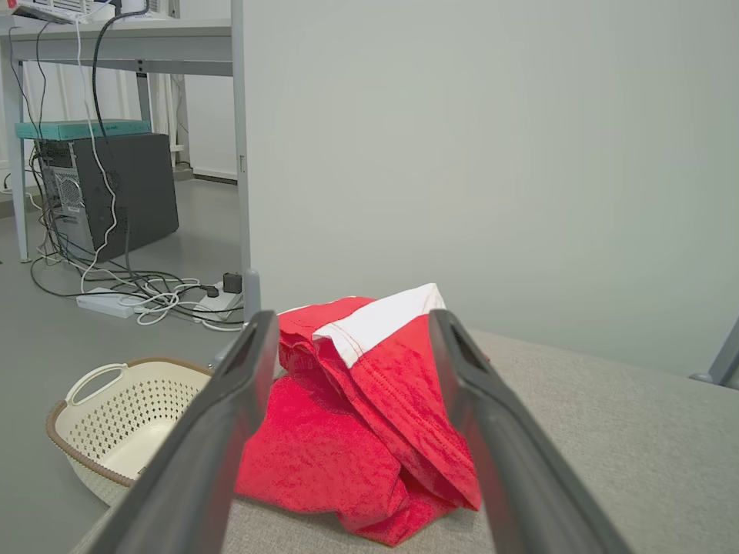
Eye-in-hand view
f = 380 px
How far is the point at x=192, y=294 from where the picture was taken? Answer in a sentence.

I'd estimate 1.327 m.

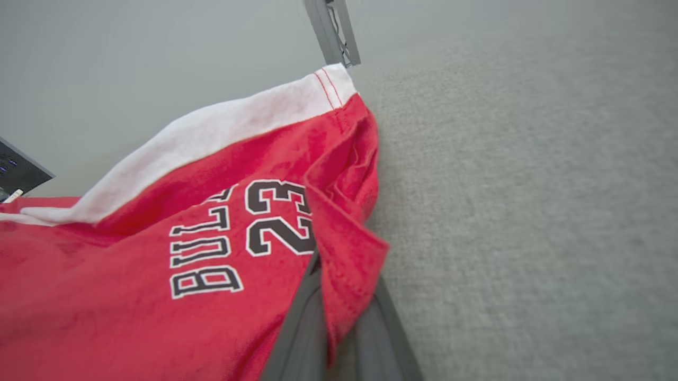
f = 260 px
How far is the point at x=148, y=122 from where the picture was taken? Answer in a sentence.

I'd estimate 0.650 m.

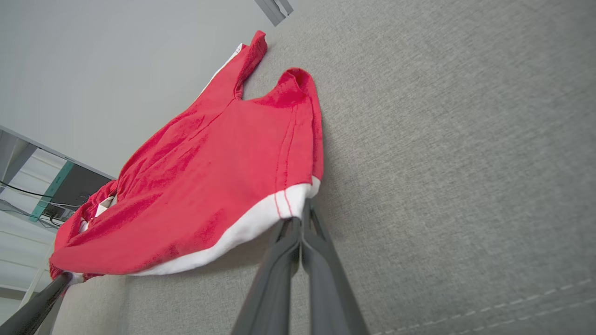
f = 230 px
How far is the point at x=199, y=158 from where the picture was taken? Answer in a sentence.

I'd estimate 0.247 m.

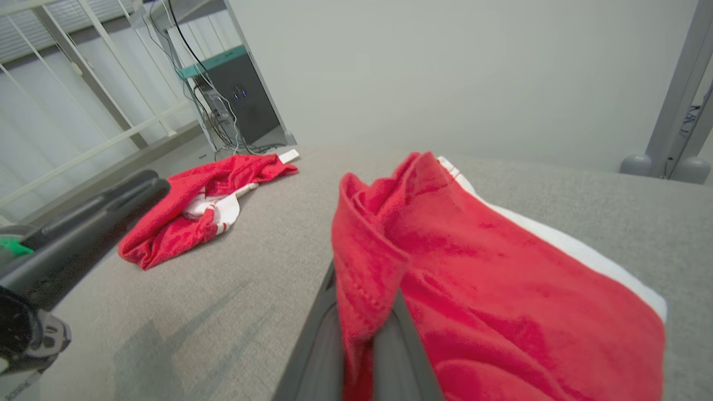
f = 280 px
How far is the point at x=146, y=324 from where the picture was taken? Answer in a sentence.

I'd estimate 0.259 m.

